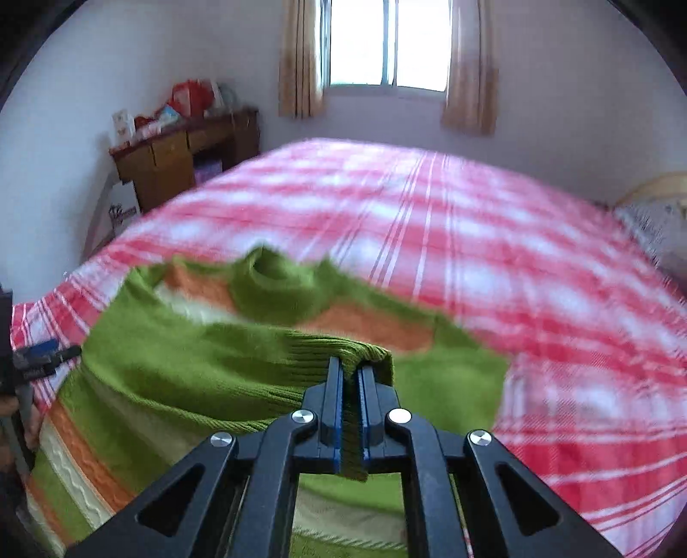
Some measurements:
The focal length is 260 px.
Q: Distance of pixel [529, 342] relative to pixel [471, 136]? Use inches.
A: 71.4 in
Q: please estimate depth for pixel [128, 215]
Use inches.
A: 51.1 in
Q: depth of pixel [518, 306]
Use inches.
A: 11.0 in
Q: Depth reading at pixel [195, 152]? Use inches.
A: 54.8 in
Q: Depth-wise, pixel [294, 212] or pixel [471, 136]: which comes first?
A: pixel [294, 212]
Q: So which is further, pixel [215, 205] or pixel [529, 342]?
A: pixel [215, 205]
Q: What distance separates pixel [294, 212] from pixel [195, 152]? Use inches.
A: 61.3 in
